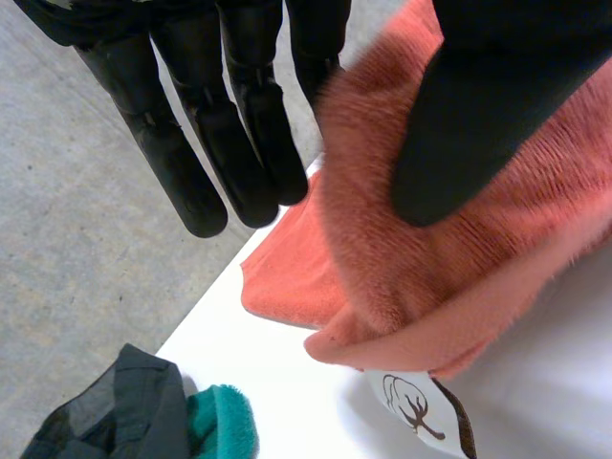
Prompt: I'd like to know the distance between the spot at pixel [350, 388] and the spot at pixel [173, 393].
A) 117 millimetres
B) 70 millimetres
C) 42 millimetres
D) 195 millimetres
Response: D

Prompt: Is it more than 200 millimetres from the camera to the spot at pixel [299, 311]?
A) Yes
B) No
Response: A

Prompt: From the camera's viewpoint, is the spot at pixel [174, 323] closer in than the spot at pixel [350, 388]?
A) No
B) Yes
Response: A

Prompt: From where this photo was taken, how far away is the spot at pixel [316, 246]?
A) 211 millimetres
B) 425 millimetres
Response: B

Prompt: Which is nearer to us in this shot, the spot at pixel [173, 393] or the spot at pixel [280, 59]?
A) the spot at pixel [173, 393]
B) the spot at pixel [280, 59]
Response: A

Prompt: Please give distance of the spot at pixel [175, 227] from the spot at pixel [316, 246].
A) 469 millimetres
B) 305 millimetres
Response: B

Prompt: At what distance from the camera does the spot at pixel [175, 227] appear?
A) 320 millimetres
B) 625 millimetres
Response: B

